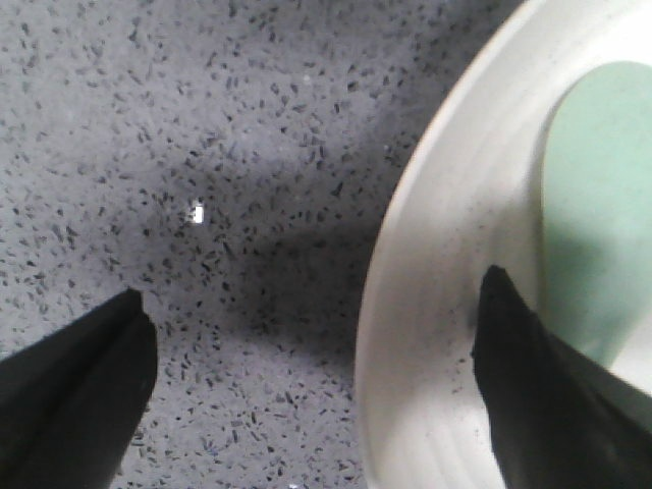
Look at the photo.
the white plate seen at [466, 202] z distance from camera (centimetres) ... 12.0
